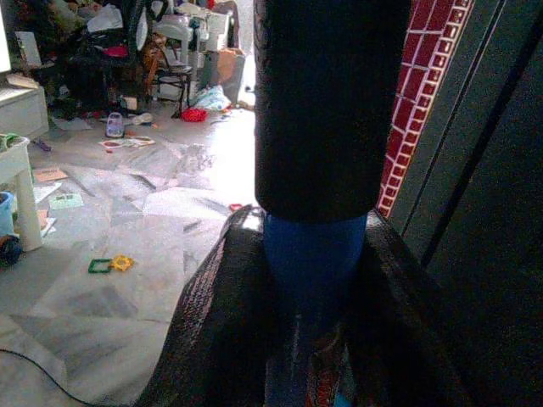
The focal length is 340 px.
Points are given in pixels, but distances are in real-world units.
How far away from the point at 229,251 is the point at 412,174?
56.9 cm

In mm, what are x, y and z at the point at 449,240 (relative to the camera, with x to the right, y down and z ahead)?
(317, 71, 617)

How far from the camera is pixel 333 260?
0.209 ft

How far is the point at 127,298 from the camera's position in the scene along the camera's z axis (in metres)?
1.13

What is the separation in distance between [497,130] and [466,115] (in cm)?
5.4

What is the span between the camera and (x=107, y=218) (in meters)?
1.48

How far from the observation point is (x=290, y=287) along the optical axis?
0.07 m

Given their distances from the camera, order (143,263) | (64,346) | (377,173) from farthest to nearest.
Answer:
(143,263)
(64,346)
(377,173)

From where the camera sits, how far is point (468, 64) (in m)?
0.49

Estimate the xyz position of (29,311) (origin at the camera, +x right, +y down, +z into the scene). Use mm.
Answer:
(-711, 325, 1015)

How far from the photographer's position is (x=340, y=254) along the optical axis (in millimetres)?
64

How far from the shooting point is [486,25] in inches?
18.76

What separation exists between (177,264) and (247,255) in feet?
4.32

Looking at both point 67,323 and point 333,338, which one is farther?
point 67,323

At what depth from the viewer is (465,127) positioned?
534 mm

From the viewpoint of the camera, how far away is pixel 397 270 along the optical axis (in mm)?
64

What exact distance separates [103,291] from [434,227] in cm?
102.4

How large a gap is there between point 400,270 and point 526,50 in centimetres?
57.8

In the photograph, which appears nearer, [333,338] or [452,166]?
[333,338]

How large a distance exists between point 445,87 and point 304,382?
541 millimetres

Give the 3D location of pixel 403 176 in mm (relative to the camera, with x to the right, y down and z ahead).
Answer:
(222, -40, 583)

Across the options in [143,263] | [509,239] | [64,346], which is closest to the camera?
[509,239]

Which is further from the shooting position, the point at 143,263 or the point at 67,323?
the point at 143,263
